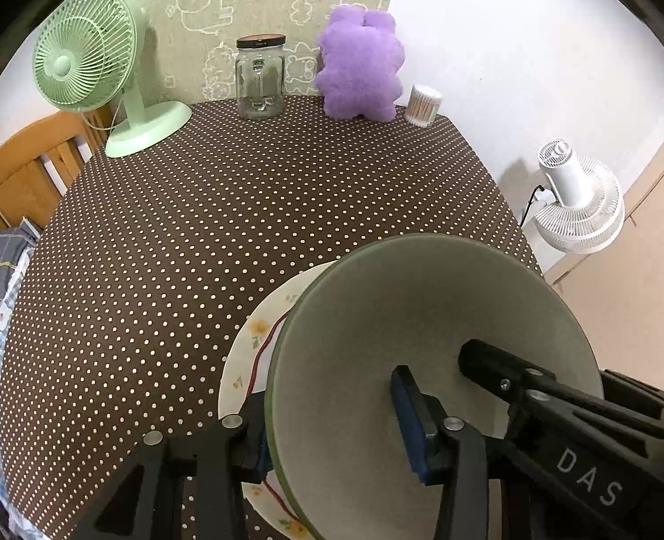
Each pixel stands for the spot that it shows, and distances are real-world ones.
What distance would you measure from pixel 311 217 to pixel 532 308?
0.216 m

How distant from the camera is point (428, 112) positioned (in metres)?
0.403

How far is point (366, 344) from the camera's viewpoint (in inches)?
4.14

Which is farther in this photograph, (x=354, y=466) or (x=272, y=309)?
(x=272, y=309)

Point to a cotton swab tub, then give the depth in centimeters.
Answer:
(423,104), 39.2 centimeters

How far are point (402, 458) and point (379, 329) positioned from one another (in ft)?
0.194

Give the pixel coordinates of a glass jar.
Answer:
(261,77)

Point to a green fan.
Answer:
(89,55)

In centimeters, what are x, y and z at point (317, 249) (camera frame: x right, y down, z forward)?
(-1.4, -1.9, 25.0)

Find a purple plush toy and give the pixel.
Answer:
[361, 59]

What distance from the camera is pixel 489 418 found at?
0.336 feet

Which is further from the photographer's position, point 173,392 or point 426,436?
point 173,392

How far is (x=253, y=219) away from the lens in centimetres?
26.3

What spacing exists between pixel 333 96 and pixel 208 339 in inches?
15.04

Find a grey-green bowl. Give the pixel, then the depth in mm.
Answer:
(427,309), 114 mm

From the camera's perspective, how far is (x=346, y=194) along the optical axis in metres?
0.297

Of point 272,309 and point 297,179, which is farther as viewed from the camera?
point 297,179

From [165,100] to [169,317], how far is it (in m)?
0.490

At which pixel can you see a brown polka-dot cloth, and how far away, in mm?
[249,189], 287 mm

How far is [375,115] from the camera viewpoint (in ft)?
1.304

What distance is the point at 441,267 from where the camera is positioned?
0.106 meters

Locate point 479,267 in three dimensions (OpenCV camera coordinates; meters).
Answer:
(0.062, -0.002, 0.105)

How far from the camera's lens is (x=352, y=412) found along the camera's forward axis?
0.096 meters
